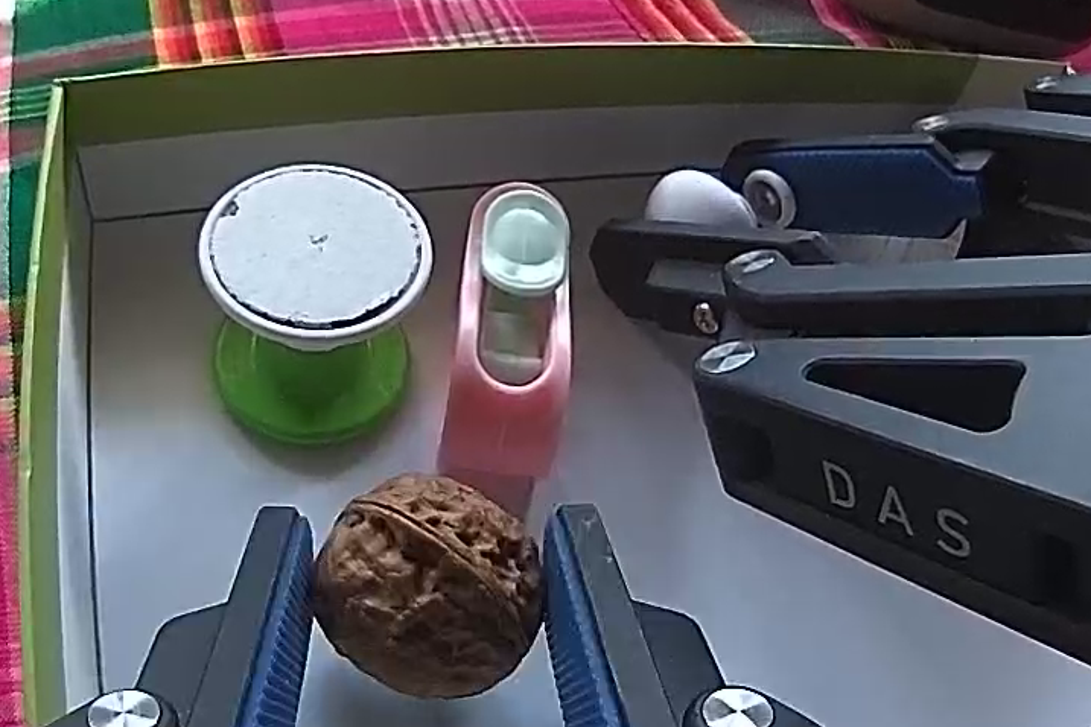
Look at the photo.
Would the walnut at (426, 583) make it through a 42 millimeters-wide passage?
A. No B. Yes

B

